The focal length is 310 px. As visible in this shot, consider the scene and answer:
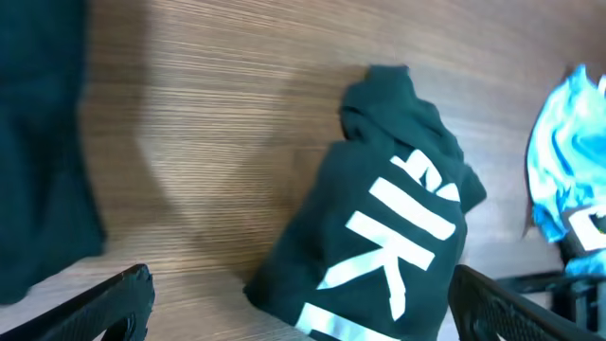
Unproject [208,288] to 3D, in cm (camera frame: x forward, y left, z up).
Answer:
(24.0, 7.4, -9.2)

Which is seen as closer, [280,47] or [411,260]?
[411,260]

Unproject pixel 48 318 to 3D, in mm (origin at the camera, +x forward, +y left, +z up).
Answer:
(61, 51, -30)

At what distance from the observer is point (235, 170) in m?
0.248

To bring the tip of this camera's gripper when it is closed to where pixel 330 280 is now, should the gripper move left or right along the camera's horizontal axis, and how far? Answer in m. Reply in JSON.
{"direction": "right", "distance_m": 0.020}

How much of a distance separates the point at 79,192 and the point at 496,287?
6.33 inches

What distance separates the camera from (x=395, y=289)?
23.0cm

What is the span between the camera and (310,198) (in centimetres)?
23.7

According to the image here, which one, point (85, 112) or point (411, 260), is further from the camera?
point (411, 260)

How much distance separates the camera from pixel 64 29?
0.451 feet

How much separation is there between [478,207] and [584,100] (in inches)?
11.53

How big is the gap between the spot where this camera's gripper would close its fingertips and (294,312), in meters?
0.126

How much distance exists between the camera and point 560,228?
17.62 inches

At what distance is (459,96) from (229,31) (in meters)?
0.276

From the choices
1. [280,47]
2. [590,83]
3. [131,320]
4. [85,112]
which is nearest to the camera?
[131,320]

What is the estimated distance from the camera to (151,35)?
0.219 metres

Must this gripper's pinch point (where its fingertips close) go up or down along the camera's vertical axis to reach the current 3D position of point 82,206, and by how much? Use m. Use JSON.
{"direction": "up", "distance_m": 0.018}

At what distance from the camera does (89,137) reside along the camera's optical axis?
20.4 cm

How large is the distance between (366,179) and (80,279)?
207 millimetres

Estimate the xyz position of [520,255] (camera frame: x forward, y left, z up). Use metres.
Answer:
(0.429, -0.307, -0.119)

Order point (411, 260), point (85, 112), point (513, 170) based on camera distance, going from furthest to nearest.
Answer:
point (513, 170) → point (411, 260) → point (85, 112)

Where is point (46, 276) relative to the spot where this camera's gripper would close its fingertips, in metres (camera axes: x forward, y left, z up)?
(0.033, 0.107, -0.010)

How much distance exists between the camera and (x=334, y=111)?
289 mm

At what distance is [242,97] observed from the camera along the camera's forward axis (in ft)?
0.820

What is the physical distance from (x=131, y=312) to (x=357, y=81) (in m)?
0.270

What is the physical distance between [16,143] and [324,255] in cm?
17.0

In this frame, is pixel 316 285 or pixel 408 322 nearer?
pixel 316 285
